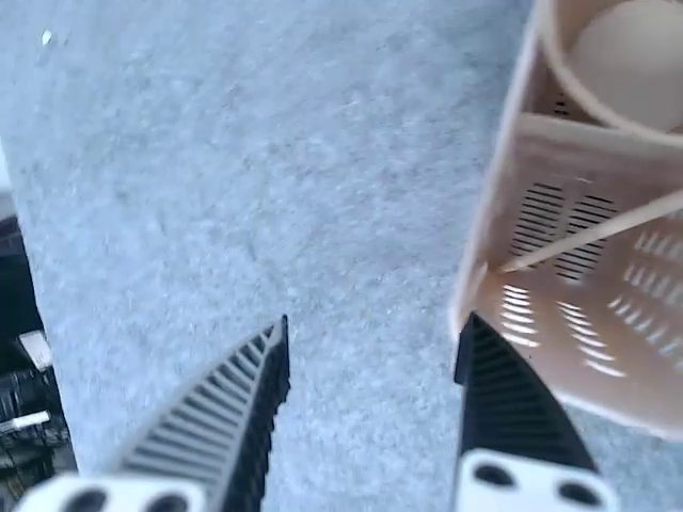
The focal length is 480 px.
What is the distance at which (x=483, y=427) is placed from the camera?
0.086 meters

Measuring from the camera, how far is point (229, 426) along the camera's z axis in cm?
8.9

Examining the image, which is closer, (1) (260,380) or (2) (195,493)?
(2) (195,493)

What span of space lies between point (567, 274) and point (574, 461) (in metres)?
0.220

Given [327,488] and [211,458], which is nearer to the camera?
[211,458]

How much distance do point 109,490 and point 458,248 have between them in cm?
23.2

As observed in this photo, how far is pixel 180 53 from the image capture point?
327 mm

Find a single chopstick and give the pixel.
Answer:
(598, 228)

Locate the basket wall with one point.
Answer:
(576, 268)

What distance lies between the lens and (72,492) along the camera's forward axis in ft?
0.230

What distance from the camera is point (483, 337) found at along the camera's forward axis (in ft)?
0.372

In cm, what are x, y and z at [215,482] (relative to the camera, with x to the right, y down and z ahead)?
(-1.8, 3.7, 7.7)

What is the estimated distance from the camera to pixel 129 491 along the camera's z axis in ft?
0.233

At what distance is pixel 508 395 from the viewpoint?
9.4cm

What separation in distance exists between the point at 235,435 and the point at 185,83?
0.293m

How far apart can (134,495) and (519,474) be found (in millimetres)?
56

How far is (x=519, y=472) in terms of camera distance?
0.240ft

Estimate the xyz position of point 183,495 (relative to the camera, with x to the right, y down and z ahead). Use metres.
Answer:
(-0.022, 0.036, 0.072)
